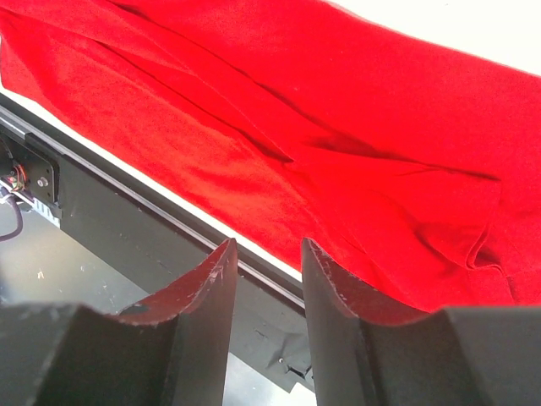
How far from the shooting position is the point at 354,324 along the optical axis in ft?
0.193

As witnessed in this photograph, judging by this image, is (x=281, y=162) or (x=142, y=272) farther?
(x=142, y=272)

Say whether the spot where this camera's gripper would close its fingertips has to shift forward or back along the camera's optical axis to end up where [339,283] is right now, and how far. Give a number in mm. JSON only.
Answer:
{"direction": "back", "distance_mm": 57}

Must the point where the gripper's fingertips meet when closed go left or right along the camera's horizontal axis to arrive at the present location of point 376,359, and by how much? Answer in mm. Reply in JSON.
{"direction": "right", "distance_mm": 18}

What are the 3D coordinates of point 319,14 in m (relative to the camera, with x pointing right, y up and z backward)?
(0.033, 0.132, -0.224)

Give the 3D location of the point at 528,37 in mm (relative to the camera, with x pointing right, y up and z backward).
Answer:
(150, 99, -191)

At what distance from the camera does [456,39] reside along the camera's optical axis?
204 millimetres

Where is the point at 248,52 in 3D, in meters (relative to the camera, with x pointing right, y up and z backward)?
(-0.018, 0.122, -0.257)

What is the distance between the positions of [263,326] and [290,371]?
0.067 m

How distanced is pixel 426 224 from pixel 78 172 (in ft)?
1.357

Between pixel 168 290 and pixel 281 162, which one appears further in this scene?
pixel 281 162

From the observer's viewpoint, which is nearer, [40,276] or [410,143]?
[410,143]

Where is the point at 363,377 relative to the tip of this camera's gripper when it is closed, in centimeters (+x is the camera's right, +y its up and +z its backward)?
(1.8, -1.4, 9.0)

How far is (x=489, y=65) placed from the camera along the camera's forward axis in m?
0.200

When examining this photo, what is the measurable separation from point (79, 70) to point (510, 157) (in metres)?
0.401

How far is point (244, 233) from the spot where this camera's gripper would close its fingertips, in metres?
0.195

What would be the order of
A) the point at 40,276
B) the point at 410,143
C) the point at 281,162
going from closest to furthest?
the point at 410,143, the point at 281,162, the point at 40,276

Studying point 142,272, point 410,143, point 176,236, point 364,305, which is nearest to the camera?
point 364,305

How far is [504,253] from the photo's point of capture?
23.2cm

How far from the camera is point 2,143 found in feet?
1.466

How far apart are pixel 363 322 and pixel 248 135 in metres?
0.253

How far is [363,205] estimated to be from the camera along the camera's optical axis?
0.867 feet

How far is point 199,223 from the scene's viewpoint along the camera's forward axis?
1.227 feet

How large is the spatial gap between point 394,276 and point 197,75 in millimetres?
229

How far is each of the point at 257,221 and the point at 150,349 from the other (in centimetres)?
28.0

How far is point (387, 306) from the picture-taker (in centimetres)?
7.5

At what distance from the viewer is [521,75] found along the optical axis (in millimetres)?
196
